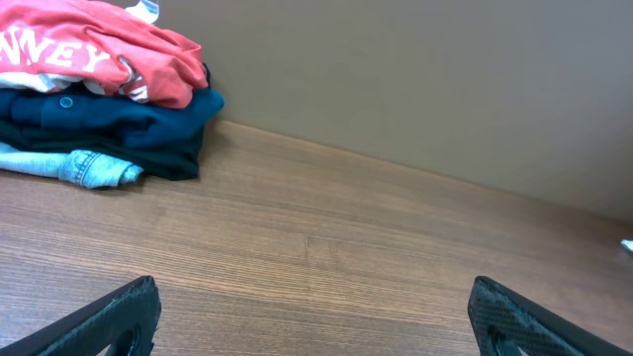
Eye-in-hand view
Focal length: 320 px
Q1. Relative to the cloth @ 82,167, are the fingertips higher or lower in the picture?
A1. lower

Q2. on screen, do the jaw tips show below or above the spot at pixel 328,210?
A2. below

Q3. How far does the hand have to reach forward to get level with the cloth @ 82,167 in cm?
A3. around 23.5 cm

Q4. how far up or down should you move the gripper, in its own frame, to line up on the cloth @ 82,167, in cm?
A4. down: 6.5 cm

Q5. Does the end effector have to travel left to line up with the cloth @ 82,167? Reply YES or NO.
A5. YES

